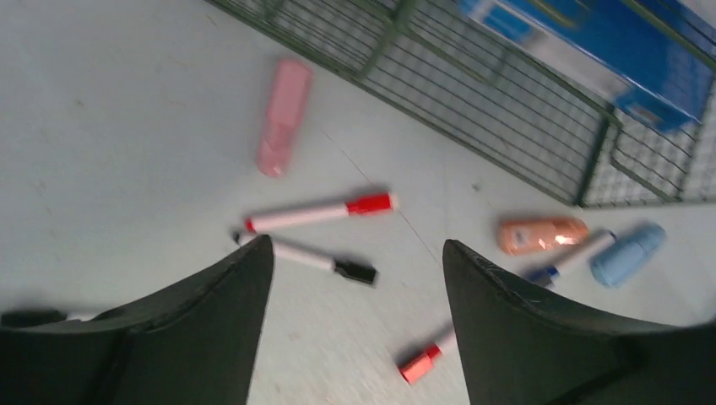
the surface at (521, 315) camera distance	8 cm
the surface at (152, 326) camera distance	7 cm
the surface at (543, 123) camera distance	32 cm
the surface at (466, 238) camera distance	30 cm
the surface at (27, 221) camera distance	22 cm
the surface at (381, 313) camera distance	27 cm
